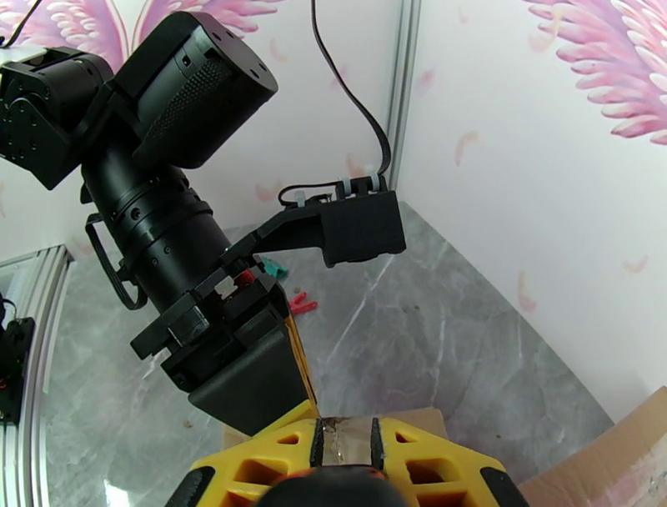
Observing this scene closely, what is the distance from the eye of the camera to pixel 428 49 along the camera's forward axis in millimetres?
572

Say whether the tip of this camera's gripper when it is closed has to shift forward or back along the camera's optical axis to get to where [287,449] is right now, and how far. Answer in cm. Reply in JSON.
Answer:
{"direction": "back", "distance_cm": 2.0}

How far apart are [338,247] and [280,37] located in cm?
53.5

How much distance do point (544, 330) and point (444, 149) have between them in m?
0.361

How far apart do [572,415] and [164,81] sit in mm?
517

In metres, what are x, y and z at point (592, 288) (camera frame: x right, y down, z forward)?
(0.323, 0.043, 0.368)

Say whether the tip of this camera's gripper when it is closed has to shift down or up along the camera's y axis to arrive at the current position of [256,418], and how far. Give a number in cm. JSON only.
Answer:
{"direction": "down", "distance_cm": 2.7}

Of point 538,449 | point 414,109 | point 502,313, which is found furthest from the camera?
point 414,109

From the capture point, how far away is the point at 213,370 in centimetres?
15.2

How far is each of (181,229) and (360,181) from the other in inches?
3.79

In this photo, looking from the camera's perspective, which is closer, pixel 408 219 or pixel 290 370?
pixel 290 370

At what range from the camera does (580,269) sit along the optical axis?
38.4 centimetres

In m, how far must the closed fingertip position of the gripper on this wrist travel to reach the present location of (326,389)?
0.305

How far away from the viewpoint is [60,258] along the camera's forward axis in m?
0.507

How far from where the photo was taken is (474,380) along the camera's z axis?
395mm

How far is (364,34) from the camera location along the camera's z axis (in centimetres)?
57.5

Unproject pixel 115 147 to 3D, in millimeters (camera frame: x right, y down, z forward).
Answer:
(-122, -58, 149)

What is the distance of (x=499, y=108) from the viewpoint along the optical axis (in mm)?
464

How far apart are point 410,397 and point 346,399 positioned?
7.4 centimetres

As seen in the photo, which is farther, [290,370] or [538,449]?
[538,449]

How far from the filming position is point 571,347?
0.405 meters

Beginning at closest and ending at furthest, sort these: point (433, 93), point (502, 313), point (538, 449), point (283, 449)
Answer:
point (283, 449) < point (538, 449) < point (502, 313) < point (433, 93)

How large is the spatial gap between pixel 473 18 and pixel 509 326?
1.639ft

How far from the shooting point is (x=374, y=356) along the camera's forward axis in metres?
0.421

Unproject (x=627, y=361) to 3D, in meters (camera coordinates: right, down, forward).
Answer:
(0.362, 0.134, 0.313)

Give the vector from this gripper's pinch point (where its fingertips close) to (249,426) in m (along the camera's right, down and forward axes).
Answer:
(-0.047, 0.032, 0.058)

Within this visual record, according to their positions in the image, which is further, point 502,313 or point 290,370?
point 502,313
